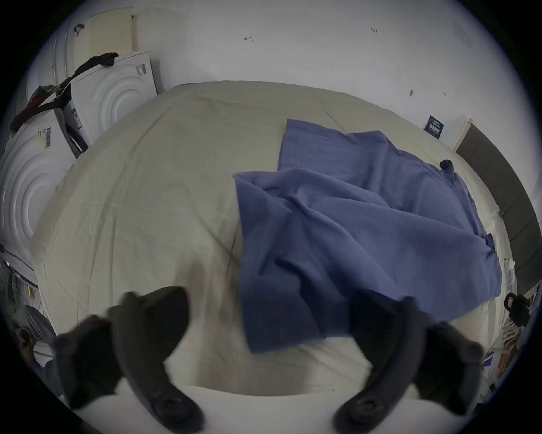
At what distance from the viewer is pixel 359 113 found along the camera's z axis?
0.393 meters

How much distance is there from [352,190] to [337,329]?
12.5 centimetres

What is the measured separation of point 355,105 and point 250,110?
0.441 metres

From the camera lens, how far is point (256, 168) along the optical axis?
0.188m

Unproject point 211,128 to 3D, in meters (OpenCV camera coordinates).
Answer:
(-0.108, -0.160, 0.247)

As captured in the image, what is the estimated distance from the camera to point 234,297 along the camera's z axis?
110mm

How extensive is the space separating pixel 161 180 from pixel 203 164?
60 mm

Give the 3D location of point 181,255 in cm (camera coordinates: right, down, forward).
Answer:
(-8.0, 3.4, 12.5)

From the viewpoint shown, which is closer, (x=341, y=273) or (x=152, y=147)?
(x=341, y=273)

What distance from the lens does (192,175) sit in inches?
7.02

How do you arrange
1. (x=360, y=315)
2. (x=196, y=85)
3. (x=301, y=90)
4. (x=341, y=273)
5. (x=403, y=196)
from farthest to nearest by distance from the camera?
(x=196, y=85), (x=301, y=90), (x=403, y=196), (x=341, y=273), (x=360, y=315)

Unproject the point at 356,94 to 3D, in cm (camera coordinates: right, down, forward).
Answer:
(48.2, -69.8, 64.7)

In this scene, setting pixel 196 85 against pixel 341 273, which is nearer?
pixel 341 273

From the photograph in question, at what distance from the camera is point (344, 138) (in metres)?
0.254

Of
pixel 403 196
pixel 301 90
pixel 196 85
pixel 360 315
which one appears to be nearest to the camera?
pixel 360 315

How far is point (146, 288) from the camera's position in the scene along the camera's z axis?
4.15 inches

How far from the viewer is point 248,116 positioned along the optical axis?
0.281 m

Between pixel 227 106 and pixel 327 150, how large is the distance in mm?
270

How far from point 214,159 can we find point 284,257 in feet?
0.526

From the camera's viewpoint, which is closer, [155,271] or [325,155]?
[155,271]

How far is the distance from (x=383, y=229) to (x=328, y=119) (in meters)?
0.291

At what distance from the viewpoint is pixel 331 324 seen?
88mm

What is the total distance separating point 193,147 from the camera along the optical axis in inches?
8.35
